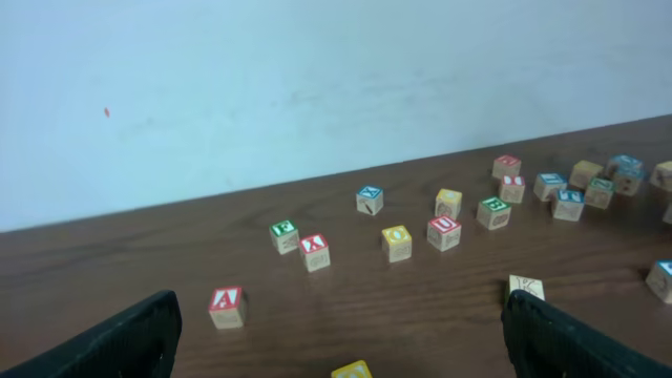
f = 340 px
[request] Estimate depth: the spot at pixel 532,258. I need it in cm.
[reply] 41.0 cm
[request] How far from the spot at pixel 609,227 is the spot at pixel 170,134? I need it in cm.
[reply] 64.6 cm
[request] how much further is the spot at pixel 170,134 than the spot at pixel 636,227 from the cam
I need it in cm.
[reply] 10.3 cm
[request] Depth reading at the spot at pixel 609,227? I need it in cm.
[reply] 44.4 cm
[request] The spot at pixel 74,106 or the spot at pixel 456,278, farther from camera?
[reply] the spot at pixel 74,106
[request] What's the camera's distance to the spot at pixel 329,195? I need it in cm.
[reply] 56.8 cm
